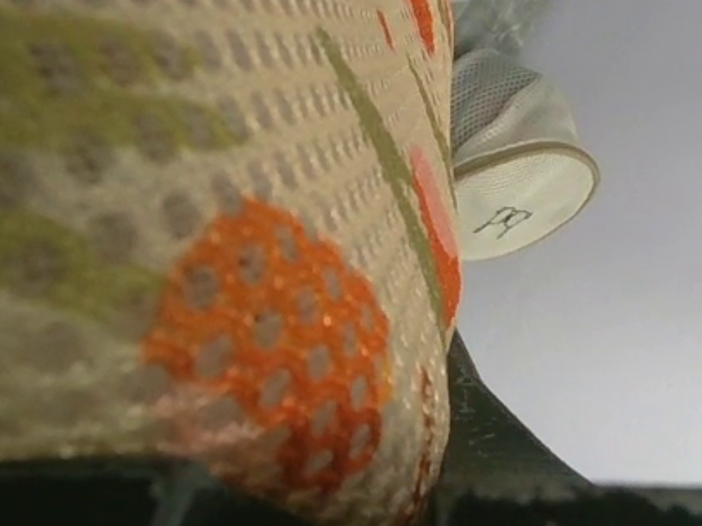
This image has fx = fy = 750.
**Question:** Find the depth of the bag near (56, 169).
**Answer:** 4.8 cm

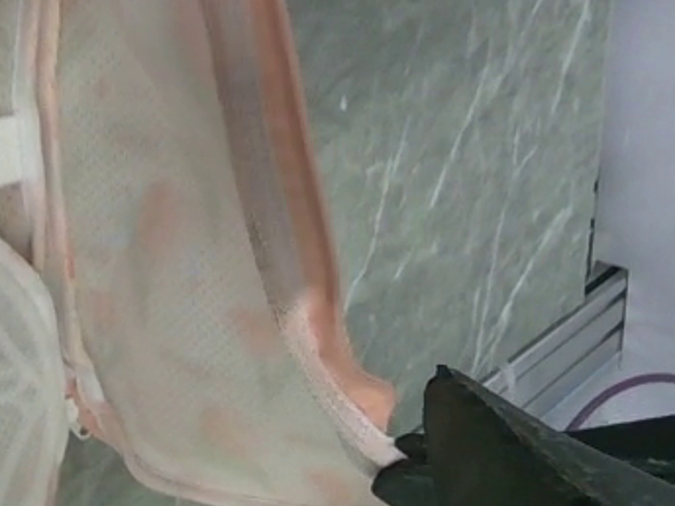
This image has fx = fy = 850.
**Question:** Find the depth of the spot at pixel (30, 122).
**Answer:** 26.0 cm

